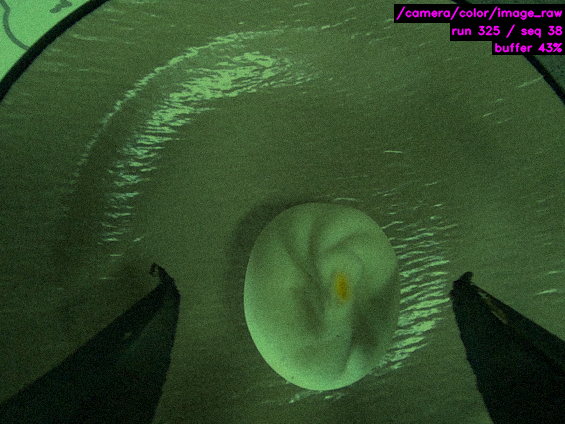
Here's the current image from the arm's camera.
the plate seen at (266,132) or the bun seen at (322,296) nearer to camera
The bun.

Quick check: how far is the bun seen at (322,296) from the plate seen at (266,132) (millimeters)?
~62 millimetres.

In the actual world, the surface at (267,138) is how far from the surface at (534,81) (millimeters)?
~100 millimetres.

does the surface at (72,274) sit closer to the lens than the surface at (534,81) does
Yep.

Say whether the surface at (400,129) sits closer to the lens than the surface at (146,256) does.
Nope.

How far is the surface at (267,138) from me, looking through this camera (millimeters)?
~126 millimetres.

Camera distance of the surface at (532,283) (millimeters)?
~124 millimetres.

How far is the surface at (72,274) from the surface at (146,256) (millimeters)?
~21 millimetres.

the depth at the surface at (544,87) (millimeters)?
~128 millimetres.

